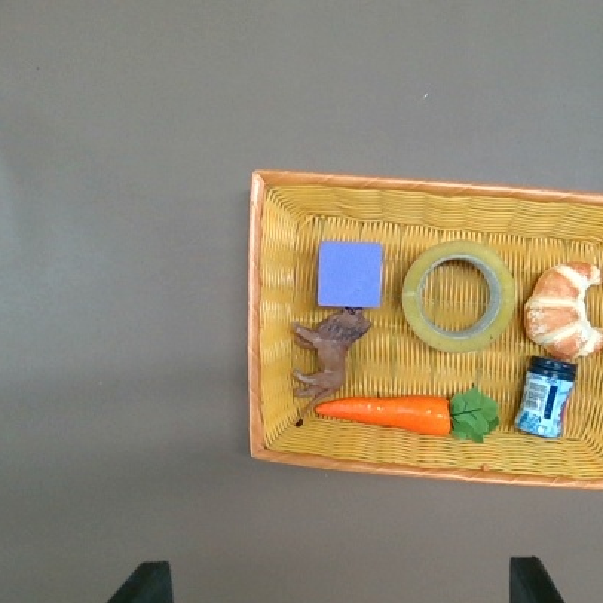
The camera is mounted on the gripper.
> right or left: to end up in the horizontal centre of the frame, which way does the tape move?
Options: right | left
left
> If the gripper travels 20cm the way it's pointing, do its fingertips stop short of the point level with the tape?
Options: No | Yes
Yes
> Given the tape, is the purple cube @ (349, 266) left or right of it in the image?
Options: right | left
left
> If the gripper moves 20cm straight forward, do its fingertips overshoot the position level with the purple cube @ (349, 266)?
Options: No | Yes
No
